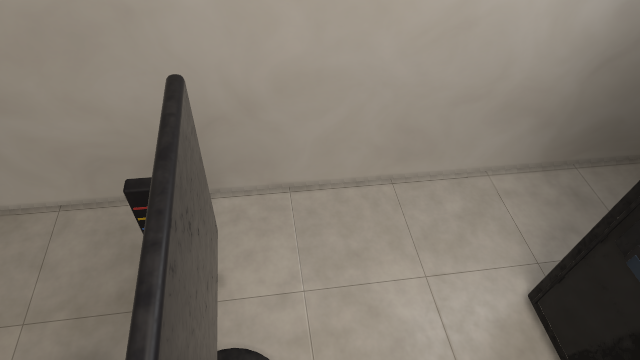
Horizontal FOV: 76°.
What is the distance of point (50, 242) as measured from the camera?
6.564 feet

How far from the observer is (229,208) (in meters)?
2.20

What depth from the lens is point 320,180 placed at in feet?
7.64

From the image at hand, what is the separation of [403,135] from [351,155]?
29.3 centimetres

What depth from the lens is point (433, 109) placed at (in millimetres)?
2054

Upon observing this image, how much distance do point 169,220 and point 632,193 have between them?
145.2 centimetres

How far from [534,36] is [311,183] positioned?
4.270 ft

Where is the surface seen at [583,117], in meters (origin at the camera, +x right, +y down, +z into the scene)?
(1.462, -0.347, 2.277)

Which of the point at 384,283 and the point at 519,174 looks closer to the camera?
the point at 384,283

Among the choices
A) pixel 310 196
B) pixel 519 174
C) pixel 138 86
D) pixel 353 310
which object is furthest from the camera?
pixel 519 174

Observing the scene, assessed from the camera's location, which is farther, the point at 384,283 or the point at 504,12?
the point at 384,283

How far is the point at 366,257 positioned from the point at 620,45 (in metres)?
1.57

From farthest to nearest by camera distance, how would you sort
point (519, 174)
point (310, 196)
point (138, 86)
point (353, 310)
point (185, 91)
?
point (519, 174)
point (310, 196)
point (353, 310)
point (138, 86)
point (185, 91)

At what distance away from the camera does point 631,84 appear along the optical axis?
2.14 m

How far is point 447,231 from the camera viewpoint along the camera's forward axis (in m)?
2.19

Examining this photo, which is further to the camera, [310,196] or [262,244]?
[310,196]

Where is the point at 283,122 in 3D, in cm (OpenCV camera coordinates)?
(-17.5, -27.5, 196.4)

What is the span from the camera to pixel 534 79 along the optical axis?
79.11 inches

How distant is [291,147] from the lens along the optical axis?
209.7 centimetres

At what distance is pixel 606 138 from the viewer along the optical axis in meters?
2.45

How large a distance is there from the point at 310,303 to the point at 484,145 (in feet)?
4.31

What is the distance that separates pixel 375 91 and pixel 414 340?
1.13m

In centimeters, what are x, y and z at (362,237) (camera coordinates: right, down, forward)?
(22.1, 29.8, 213.1)
